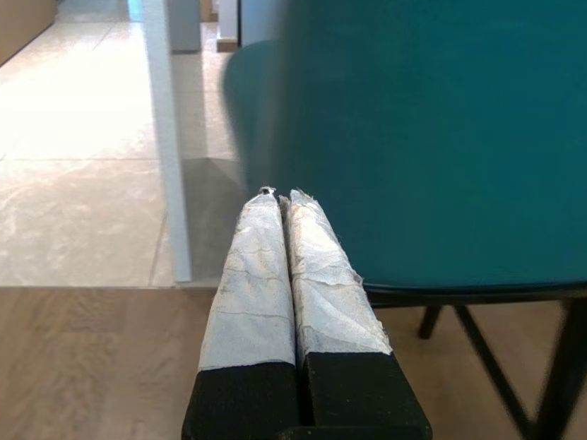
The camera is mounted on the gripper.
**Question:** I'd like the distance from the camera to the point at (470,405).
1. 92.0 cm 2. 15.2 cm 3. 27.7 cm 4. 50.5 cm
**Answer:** 1

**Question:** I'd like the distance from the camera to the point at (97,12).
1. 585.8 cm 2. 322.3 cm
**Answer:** 2

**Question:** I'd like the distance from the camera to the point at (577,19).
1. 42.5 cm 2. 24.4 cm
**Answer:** 2

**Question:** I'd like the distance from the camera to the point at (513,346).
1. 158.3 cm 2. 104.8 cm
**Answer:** 2

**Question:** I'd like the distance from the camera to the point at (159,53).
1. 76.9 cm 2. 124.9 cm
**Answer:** 1

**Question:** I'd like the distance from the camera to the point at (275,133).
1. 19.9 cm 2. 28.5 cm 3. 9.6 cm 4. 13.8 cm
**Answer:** 2

